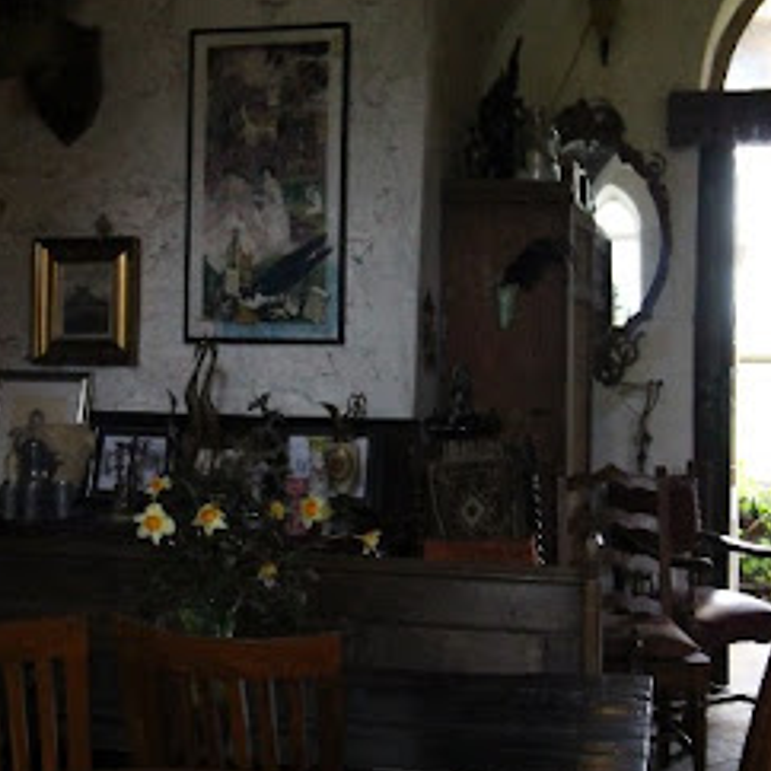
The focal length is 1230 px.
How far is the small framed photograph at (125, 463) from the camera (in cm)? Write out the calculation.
Edges: (92, 463), (169, 463)
True size ≈ 30.9 cm
Size in pixels = 169 − 92 = 77 px
Distance from the camera = focal length × true size ÷ size in pixels = 1230 × 30.9 ÷ 77 = 493.6 cm
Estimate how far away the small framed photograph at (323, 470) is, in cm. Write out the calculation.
Edges: (289, 466), (368, 466)
True size ≈ 30.5 cm
Size in pixels = 368 − 289 = 79 px
Distance from the camera = focal length × true size ÷ size in pixels = 1230 × 30.5 ÷ 79 = 474.9 cm
